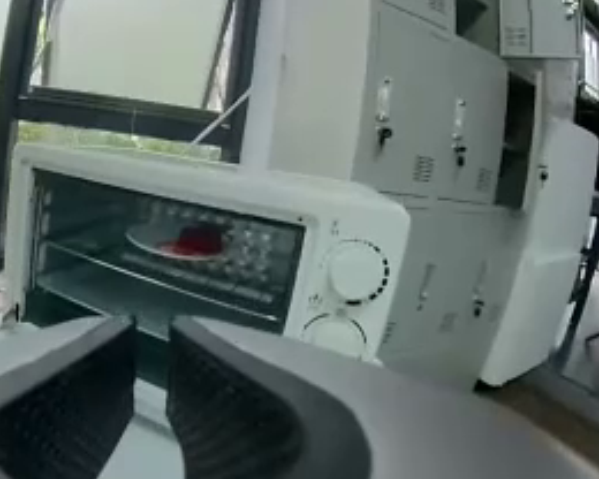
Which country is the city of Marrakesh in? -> Marrakesh is in Morocco.
What distance separates pixel [263, 116] from the camera in inches? Return JSON. -> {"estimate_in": 45.1}
Estimate depth: pixel [93, 307]. (Unit: inches) Return JSON. -> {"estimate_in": 14.3}
What's the depth of the knobs at [358, 272] in this frame in inches? Return JSON. -> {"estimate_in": 11.4}
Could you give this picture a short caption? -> Gripper facing a white toaster oven
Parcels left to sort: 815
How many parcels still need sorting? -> There are 815 parcels left to sort.
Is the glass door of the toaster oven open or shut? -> It looks shut.
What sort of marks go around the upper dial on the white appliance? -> A ring of short dark marks runs around the dial.
